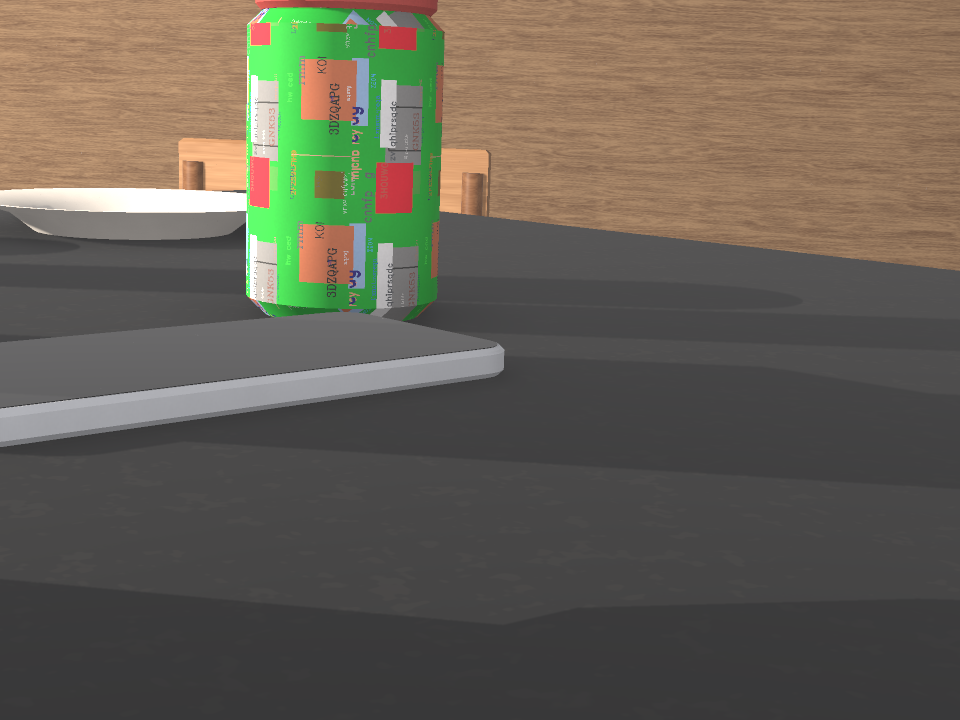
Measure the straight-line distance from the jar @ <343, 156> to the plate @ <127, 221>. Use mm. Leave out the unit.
269
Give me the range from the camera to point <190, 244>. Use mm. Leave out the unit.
688
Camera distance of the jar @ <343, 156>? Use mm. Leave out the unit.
448
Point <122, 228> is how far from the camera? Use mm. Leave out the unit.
690
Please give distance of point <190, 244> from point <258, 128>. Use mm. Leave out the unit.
240
